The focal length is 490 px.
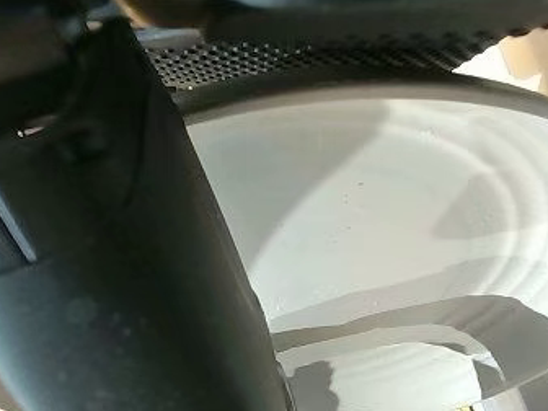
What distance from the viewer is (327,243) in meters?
0.141

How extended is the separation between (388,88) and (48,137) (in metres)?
0.060

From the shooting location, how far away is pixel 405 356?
0.191 meters

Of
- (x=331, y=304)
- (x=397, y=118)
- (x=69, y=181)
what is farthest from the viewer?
(x=331, y=304)

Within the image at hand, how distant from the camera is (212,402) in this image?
0.205 feet

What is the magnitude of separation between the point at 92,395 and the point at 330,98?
0.064 metres

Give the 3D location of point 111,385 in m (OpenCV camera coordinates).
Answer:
(-0.020, 0.022, 0.058)

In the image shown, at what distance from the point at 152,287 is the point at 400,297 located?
125 millimetres

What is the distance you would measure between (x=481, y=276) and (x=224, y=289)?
11.7 centimetres

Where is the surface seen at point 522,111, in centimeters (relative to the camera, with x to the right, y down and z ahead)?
(4.6, -1.7, 9.7)

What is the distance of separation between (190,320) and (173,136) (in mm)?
22

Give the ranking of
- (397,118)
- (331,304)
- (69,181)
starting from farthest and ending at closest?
(331,304) > (397,118) > (69,181)

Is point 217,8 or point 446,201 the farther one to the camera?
point 446,201

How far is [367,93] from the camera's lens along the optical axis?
0.293 ft

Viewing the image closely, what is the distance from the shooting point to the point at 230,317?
6.3cm

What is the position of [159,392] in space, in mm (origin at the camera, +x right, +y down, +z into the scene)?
(-15, 24, 60)

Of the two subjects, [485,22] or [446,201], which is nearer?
[485,22]

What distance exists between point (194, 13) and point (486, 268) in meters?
0.125

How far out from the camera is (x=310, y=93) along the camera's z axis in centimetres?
9.1

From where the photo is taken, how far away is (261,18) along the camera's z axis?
6.1cm

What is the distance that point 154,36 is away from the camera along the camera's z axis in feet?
0.254

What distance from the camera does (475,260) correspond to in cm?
14.9
